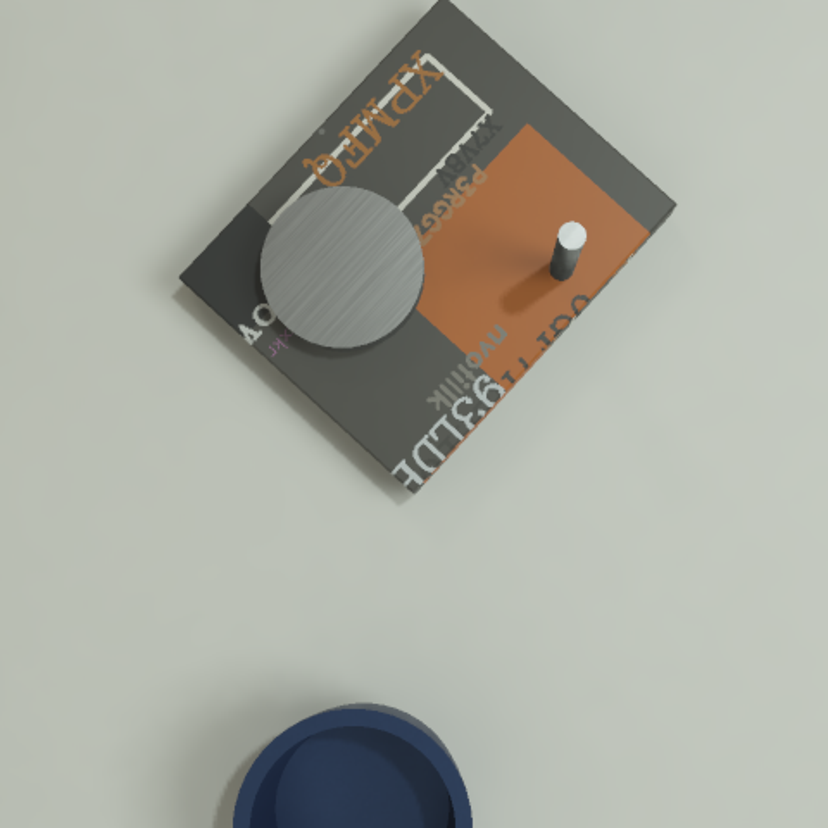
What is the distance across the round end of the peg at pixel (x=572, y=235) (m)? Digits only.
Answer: 0.005
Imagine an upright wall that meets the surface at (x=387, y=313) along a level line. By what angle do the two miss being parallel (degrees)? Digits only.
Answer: 90
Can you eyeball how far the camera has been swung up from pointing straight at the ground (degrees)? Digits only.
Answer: 5
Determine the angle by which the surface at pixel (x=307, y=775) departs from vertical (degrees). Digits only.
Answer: 90
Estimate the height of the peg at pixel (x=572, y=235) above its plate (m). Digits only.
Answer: 0.033
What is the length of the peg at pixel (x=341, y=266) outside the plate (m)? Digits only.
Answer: 0.006
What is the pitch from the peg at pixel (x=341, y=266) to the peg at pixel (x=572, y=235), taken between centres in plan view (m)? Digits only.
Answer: 0.042
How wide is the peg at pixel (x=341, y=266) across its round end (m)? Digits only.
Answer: 0.031
